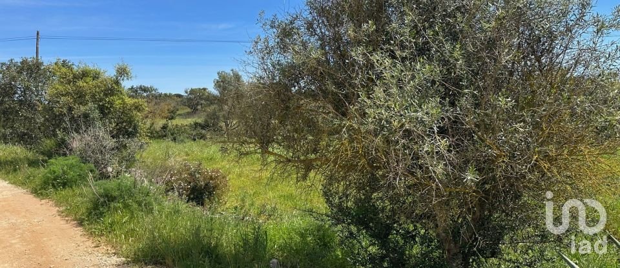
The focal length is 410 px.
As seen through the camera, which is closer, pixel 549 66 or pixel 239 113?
pixel 549 66

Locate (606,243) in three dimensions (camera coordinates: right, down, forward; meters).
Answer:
(3.46, 1.28, 4.76)

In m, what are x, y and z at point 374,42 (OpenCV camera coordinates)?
(0.51, -0.73, 3.25)

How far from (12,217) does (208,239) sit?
472 cm

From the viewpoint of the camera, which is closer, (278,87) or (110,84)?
(278,87)

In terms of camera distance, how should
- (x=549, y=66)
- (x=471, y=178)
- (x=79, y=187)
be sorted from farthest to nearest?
(x=79, y=187) → (x=549, y=66) → (x=471, y=178)

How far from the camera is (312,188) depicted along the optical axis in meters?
4.70

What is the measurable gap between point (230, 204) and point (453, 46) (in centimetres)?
821

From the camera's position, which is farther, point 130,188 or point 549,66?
point 130,188

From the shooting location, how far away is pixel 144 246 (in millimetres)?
5621

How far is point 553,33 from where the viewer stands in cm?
313

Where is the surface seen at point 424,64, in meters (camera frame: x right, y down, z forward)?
(0.85, -0.52, 3.01)

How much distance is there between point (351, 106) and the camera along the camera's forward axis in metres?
3.03

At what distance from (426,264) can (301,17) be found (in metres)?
2.66

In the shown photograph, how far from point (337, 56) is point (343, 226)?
1.98 m

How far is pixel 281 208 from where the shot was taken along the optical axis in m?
9.36

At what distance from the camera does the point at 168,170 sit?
34.7 feet

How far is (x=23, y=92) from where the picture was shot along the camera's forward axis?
46.6 ft

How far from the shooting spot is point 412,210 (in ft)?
11.2

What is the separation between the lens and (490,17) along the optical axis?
3.07 m

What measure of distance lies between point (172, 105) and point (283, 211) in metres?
37.9

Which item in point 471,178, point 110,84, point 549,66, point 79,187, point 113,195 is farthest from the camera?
point 110,84

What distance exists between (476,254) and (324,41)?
8.26ft
